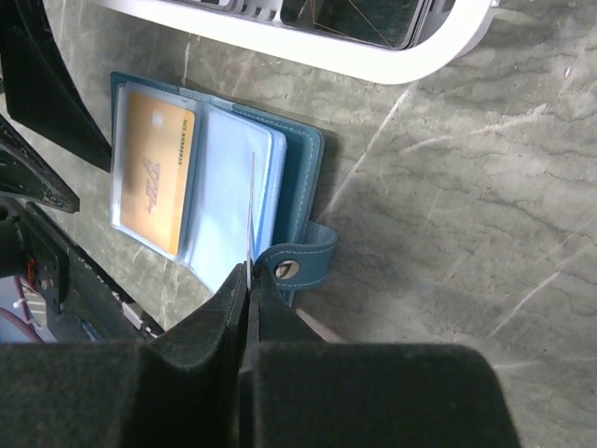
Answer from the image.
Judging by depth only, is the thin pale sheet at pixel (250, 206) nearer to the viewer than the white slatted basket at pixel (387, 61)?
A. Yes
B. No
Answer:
B.
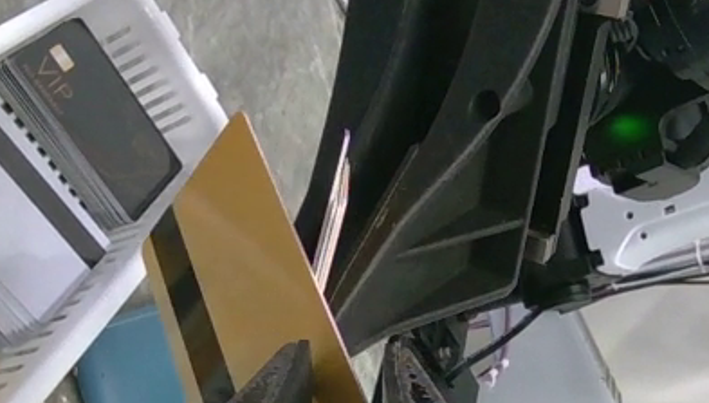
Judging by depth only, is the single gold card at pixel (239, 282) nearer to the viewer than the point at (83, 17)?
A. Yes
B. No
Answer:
A.
